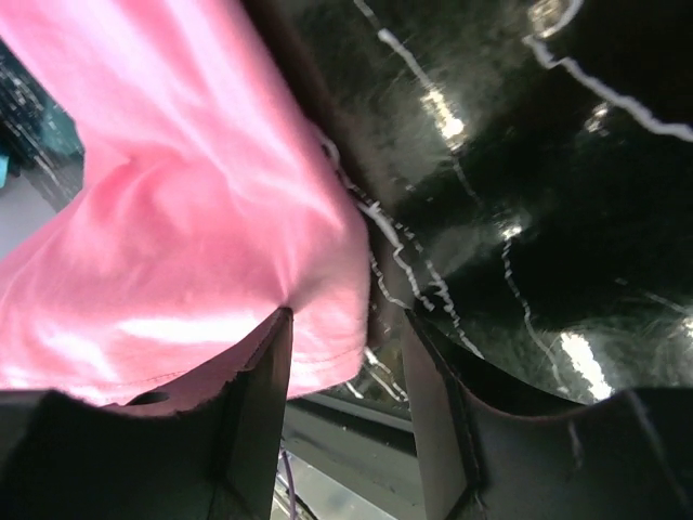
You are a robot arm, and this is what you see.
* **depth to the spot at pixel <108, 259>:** 17 centimetres
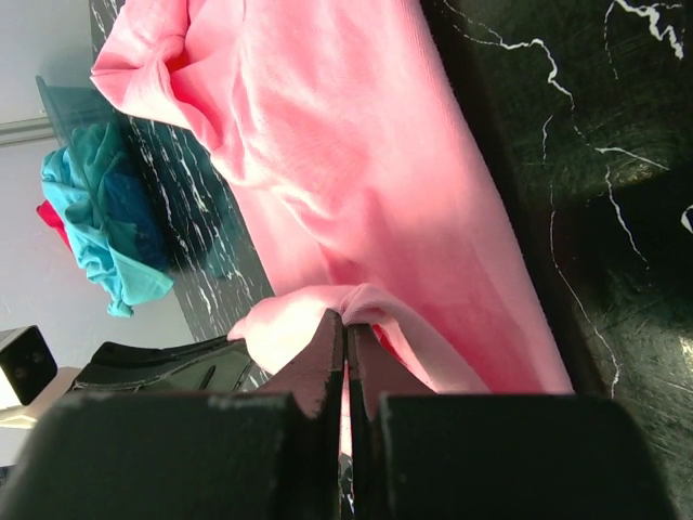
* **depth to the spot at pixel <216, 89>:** 20 centimetres
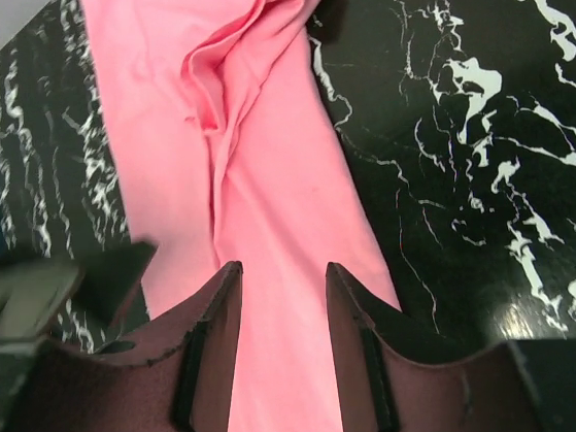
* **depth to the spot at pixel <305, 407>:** 27 centimetres
